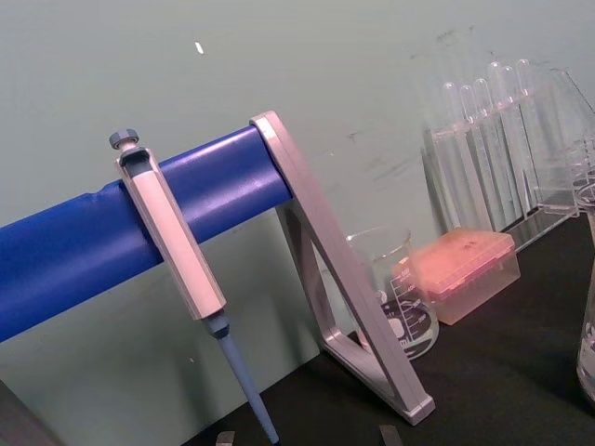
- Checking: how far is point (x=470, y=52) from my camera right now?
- I'd say 59.6 cm.
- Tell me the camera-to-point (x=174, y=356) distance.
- Point (x=174, y=356) sits about 45.4 cm away.
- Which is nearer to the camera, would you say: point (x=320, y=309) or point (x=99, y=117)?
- Going with point (x=99, y=117).
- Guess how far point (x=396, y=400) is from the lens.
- Somewhere near 36.4 cm.
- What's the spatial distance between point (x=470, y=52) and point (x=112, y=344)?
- Best guess: 67.4 cm.
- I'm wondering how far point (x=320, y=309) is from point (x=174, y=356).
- I'd say 19.1 cm.
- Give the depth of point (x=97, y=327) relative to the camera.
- Depth: 41.7 cm.
